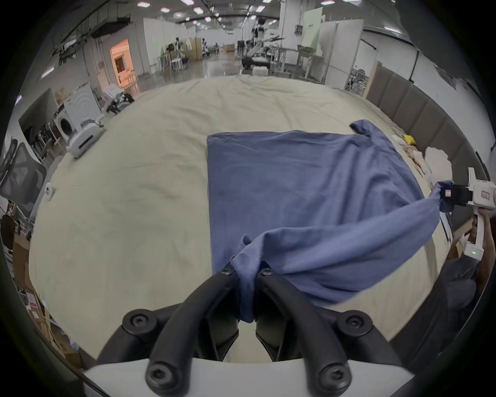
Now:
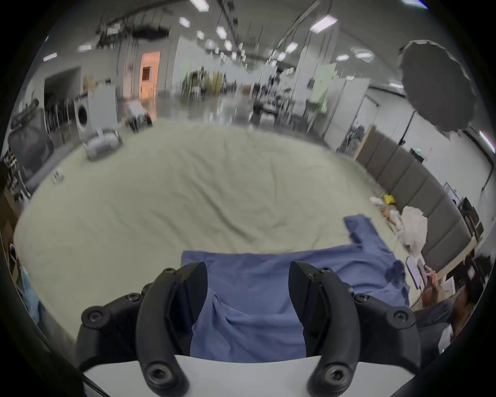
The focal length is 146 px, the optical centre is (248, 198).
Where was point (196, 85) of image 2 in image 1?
[175, 56]
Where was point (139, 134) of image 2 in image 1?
[121, 112]
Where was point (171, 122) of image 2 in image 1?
[154, 90]
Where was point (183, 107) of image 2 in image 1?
[167, 80]
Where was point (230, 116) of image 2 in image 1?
[219, 75]
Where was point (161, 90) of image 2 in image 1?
[140, 72]
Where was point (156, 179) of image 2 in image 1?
[142, 146]
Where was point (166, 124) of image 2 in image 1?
[149, 93]
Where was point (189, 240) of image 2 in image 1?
[191, 207]
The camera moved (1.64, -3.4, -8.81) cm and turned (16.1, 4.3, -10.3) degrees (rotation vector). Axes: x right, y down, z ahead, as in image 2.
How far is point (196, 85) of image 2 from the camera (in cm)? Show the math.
Match in image 1: (175, 56)
Lens distortion: too large to triangulate
Depth by eye ≈ 441.0 cm
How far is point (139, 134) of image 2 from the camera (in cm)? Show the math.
Match in image 1: (121, 112)
Lens distortion: too large to triangulate
Depth by eye ≈ 60.4 cm
